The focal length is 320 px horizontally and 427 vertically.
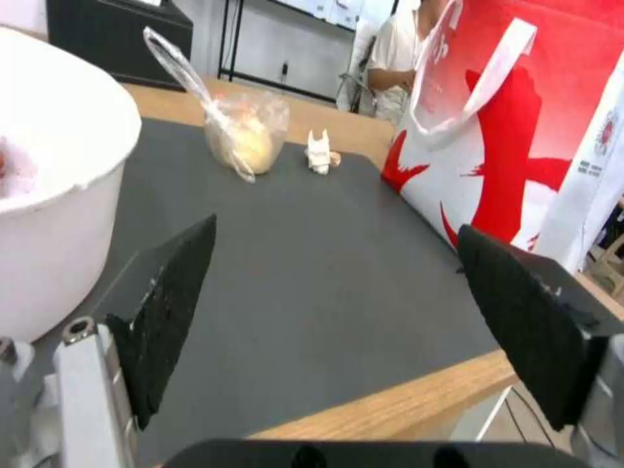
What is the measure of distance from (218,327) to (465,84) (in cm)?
38.2

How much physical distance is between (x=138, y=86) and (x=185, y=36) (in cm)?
11.0

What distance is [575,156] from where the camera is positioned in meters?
0.361

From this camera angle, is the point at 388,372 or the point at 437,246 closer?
the point at 388,372

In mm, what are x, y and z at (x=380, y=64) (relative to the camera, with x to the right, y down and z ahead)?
(437, -804, 1970)

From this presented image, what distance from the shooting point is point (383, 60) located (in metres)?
1.970

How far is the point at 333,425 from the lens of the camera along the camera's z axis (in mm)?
229

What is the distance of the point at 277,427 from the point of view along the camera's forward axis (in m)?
0.216

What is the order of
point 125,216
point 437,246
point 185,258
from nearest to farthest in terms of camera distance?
1. point 185,258
2. point 125,216
3. point 437,246

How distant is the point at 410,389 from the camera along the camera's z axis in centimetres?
27.6

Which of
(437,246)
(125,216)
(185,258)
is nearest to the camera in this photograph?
(185,258)

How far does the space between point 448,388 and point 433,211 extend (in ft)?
0.864

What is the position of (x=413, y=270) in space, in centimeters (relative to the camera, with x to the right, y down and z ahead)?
(13.5, 3.3, 41.5)

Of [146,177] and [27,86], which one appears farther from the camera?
[146,177]

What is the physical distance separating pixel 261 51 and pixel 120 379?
313.7 cm

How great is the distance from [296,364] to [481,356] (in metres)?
0.210

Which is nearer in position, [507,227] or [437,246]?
[507,227]

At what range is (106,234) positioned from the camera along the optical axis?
0.226m

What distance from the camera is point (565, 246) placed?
40.5cm

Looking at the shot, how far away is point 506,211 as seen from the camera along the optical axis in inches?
16.04

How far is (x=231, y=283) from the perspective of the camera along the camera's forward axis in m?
0.293

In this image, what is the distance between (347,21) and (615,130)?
3.046m

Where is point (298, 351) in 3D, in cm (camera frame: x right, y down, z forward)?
(-1.0, 7.2, 26.4)
